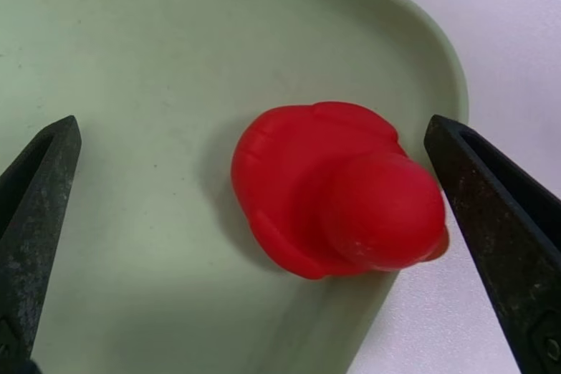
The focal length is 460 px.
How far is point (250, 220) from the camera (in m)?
0.119
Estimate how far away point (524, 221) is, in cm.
8.2
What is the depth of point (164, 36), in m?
0.137
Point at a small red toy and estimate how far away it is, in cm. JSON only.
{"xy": [337, 196], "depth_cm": 10.3}
